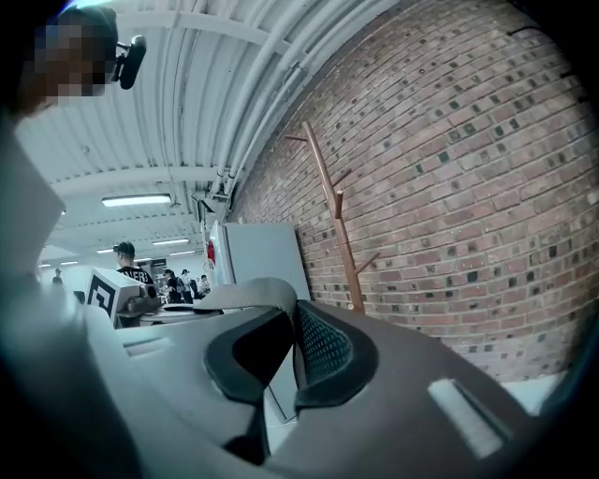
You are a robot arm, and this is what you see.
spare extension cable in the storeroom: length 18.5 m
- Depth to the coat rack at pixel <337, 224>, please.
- ~40.9 centimetres
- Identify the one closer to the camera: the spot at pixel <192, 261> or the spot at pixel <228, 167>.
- the spot at pixel <228, 167>
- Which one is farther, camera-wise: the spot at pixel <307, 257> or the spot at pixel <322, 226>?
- the spot at pixel <307, 257>
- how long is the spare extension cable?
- The spare extension cable is 18.5 m long.
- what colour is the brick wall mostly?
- It's mostly reddish-brown, with some darker bricks scattered through it.
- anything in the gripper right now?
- No, there doesn't appear to be anything held between the jaws.
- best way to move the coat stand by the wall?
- Grip it by the main upright rather than the pegs, and keep it vertical so it doesn't tip.
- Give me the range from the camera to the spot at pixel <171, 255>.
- ~413.8 centimetres
